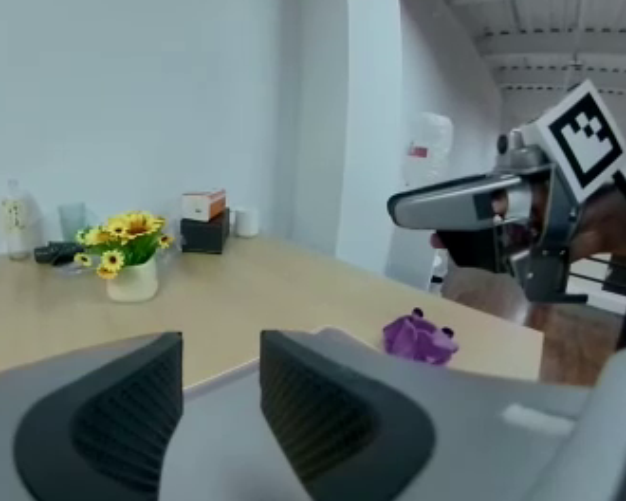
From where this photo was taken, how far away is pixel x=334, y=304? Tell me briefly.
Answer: 0.624 metres, roughly.
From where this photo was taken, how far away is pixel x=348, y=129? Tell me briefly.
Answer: 1.144 metres, roughly.
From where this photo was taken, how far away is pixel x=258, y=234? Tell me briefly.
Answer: 1.015 metres, roughly.
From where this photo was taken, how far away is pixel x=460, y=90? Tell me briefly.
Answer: 2.764 metres, roughly.
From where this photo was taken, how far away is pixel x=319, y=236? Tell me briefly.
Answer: 1.341 metres, roughly.
